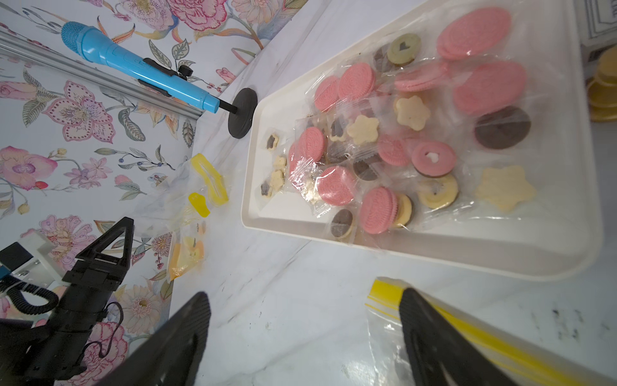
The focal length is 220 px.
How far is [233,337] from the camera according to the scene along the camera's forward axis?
0.387 meters

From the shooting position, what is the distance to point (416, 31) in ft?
0.696

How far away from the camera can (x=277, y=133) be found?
14.95 inches

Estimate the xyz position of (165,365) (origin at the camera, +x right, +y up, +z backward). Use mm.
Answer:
(-43, -53, -69)

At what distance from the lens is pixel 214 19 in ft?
1.556

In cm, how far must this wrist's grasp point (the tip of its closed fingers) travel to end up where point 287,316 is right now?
23.7

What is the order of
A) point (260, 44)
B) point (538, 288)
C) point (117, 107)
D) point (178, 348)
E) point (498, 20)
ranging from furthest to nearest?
point (117, 107), point (260, 44), point (498, 20), point (538, 288), point (178, 348)

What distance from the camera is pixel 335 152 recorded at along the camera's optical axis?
0.238 m

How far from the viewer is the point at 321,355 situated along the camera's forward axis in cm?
24.8

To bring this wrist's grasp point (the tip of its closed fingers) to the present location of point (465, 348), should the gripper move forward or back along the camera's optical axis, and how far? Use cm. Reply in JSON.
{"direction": "back", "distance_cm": 3.1}

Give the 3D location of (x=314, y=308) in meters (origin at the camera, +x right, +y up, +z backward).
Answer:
(0.016, -0.143, -0.267)

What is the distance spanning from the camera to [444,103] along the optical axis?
0.176 metres

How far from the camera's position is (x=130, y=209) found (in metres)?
0.689

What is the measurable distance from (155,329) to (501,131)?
0.939 meters

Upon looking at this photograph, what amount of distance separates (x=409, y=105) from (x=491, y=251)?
0.399 feet

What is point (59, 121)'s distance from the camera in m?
0.603

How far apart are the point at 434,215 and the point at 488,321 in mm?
75

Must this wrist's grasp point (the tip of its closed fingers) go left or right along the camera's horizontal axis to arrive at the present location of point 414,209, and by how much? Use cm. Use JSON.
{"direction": "right", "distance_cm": 9.7}

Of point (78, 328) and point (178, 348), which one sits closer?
point (178, 348)

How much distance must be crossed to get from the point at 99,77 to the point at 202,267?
0.626 m

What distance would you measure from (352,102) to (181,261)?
564 millimetres

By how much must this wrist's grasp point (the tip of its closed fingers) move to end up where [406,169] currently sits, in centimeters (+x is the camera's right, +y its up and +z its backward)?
(9.0, 6.3, -9.2)

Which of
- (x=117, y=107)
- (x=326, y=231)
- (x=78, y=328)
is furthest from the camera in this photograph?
(x=117, y=107)

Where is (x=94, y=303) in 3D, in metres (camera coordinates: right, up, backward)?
(-0.296, -0.158, -0.309)

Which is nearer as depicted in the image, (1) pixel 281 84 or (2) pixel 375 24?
(2) pixel 375 24

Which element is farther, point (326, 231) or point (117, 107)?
point (117, 107)

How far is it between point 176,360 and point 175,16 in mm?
610
